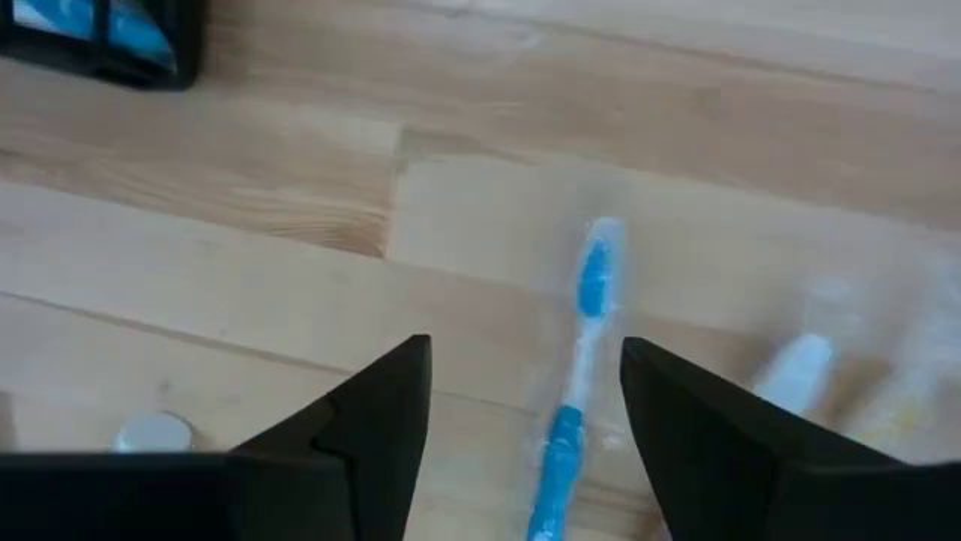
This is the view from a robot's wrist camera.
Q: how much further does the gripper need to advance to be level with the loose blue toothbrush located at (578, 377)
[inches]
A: 2 in
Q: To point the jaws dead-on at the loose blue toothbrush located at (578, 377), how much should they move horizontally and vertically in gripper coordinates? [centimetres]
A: Right: 2 cm, then down: 4 cm
